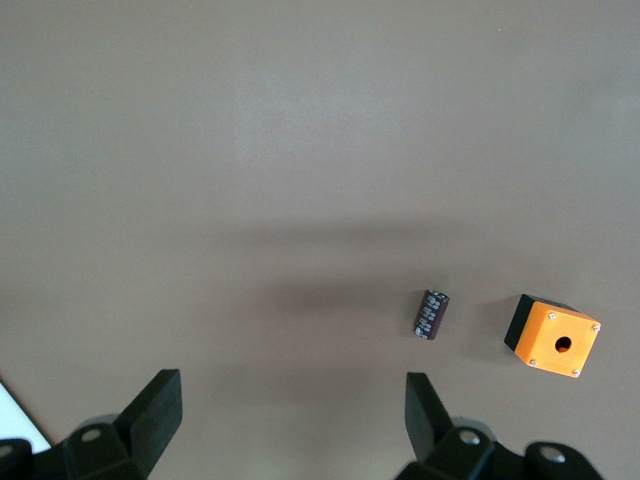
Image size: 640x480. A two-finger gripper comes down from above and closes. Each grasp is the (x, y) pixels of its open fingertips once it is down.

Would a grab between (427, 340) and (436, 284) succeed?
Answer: Yes

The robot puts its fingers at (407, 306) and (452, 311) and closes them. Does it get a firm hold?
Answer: Yes

